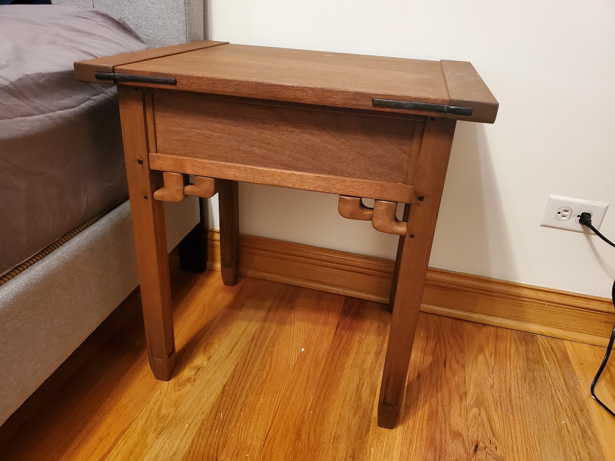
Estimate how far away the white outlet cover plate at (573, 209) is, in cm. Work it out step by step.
Opposite edges: (544, 209), (603, 219)
Physical size ~ 12.8 cm
Size in the image = sqrt((603 - 544)**2 + (219 - 209)**2) = 60 px
Focal length ~ 450 px
Depth = focal length * physical size / size in the image = 450 * 12.8 / 60 = 96.0 cm
